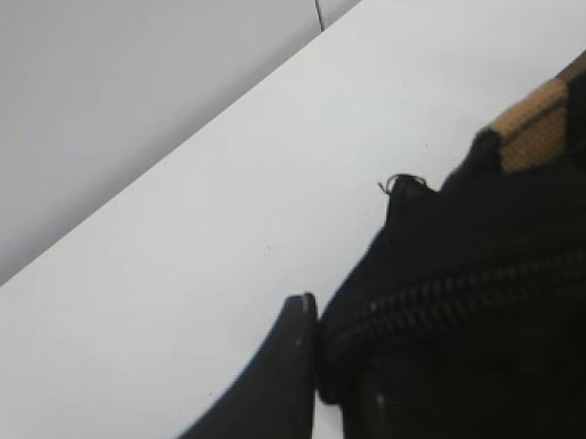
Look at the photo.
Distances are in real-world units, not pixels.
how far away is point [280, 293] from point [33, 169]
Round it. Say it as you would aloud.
Twenty-two centimetres.
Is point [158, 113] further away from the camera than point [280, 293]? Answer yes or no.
Yes.
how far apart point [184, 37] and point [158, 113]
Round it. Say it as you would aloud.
Seven centimetres.
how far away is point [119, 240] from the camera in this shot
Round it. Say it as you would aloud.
Forty-three centimetres.
